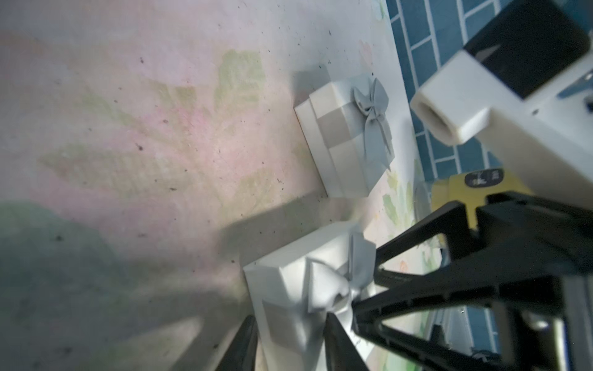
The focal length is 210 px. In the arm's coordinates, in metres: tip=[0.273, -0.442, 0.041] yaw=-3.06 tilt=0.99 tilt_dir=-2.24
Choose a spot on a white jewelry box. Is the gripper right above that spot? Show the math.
White jewelry box: at (282, 308)
Spot straight below the gripper: (290, 316)
Error right in the picture ≈ -0.006 m
Error up in the picture ≈ 0.004 m
Picture right, in the arm's axes = (cos(yaw), sin(yaw)) = (cos(-3.06), sin(-3.06)) = (-0.997, -0.082)
Picture up, in the arm's axes = (-sin(yaw), cos(yaw)) = (0.082, -0.997)
Move = error right * picture right + error up * picture up = -0.006 * (-0.997, -0.082) + 0.004 * (0.082, -0.997) = (0.006, -0.003) m
Target = tip + move = (0.273, -0.442) + (0.006, -0.003) = (0.279, -0.445) m
Length of the move = sqrt(0.006^2 + (-0.003)^2) = 0.007 m
Lined up (within 0.02 m)? 0.007 < 0.02, so yes
